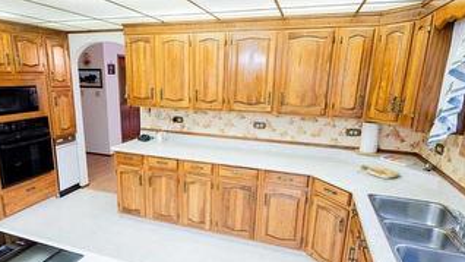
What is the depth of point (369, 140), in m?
2.613
